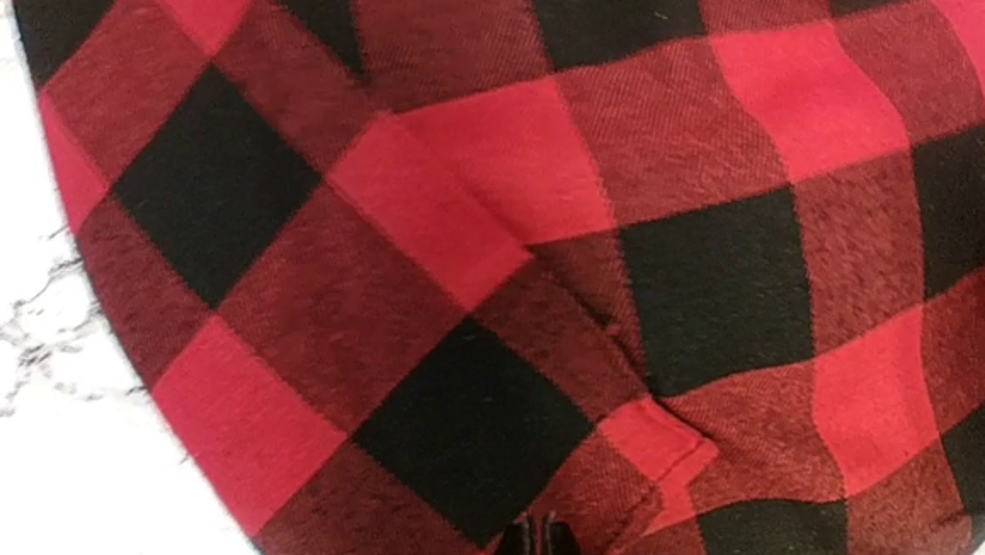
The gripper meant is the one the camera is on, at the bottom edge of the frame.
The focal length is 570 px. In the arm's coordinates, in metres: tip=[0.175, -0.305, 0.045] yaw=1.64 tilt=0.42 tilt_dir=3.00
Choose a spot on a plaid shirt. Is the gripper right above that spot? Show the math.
Plaid shirt: pixel (601, 177)
Going straight down, the gripper lands at: (530, 493)
Gap right in the image ≈ 0.015 m
Gap up in the image ≈ 0.066 m
Image right, in the arm's axes = (cos(yaw), sin(yaw)) = (cos(1.64), sin(1.64)) = (-0.069, 0.998)
Image up, in the arm's axes = (-sin(yaw), cos(yaw)) = (-0.998, -0.069)
Move = gap right × image right + gap up × image up = 0.015 × (-0.069, 0.998) + 0.066 × (-0.998, -0.069) = (-0.067, 0.010) m
Goal = tip + move = (0.175, -0.305) + (-0.067, 0.010) = (0.108, -0.295) m
Distance to move = √((-0.067)² + 0.010²) = 0.068 m
Lined up (within 0.02 m)? 0.068 ≥ 0.02, so no
